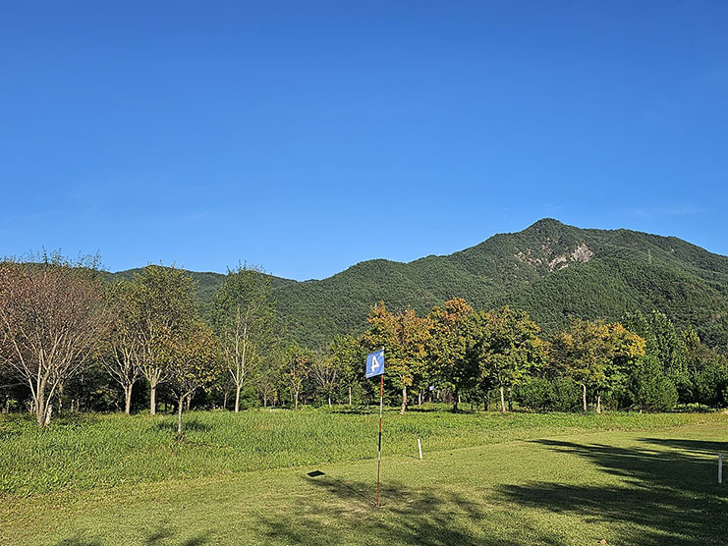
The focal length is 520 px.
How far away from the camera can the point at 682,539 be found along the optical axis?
9242mm

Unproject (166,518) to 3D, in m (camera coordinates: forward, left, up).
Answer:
(11.70, 4.52, -5.63)

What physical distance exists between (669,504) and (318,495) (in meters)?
8.59

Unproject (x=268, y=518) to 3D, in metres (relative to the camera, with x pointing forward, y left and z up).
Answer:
(11.48, 2.13, -5.50)

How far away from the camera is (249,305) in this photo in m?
62.5

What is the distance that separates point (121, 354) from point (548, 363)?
5767 cm

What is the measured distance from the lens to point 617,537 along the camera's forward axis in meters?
9.54

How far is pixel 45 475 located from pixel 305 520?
33.2 ft

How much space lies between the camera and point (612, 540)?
9.40m

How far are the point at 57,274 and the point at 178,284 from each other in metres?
15.2

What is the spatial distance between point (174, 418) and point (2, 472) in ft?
67.1

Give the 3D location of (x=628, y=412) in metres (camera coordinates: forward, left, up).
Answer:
(50.42, -25.49, -13.54)

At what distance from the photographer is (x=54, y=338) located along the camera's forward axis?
3401 cm

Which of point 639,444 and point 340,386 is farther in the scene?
point 340,386

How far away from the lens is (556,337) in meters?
66.0

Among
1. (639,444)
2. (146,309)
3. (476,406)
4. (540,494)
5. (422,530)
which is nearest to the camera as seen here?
(422,530)

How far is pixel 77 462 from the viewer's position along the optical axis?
1824 centimetres

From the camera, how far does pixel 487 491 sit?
14.1 m

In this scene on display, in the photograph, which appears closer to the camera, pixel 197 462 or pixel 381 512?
pixel 381 512

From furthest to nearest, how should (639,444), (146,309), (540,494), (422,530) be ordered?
(146,309)
(639,444)
(540,494)
(422,530)

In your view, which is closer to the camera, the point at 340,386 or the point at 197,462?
the point at 197,462

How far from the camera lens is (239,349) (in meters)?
63.3

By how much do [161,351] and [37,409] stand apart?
11.5m
